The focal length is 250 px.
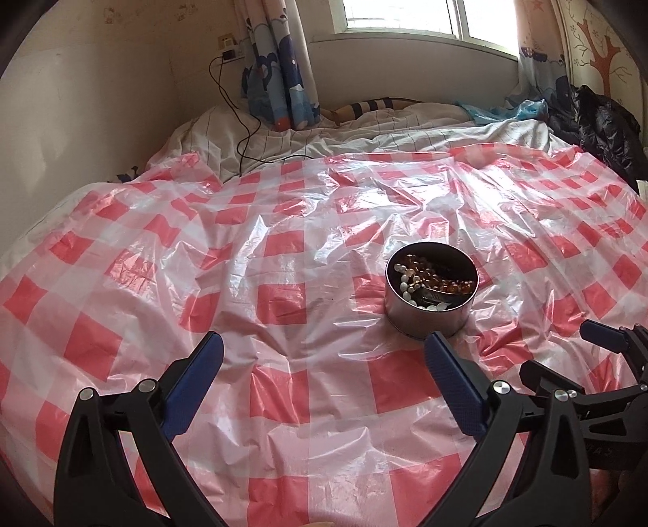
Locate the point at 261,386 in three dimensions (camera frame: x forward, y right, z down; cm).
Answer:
(20.3, -5.5, 11.1)

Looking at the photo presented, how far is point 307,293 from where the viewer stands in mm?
282

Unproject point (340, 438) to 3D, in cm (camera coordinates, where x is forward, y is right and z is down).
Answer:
(15.9, 1.5, 13.5)

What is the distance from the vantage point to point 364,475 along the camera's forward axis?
12.9 cm

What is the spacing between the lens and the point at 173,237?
0.33 m

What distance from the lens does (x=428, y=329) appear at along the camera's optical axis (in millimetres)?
212

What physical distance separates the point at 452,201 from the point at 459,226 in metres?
0.08

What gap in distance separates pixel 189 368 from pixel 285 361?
0.538 ft

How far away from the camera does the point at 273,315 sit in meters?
0.26

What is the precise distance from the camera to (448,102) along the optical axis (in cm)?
89.0

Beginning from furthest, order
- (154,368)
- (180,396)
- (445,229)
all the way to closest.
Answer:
(445,229) → (154,368) → (180,396)

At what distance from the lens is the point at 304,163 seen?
1.959 feet

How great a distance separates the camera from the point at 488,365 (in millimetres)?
177

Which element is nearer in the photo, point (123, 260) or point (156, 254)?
point (123, 260)

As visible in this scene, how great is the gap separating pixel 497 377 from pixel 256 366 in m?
0.23

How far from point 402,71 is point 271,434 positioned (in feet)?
4.08

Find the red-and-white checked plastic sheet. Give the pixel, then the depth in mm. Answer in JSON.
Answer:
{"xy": [284, 243], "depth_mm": 353}

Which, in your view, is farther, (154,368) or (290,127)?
(290,127)
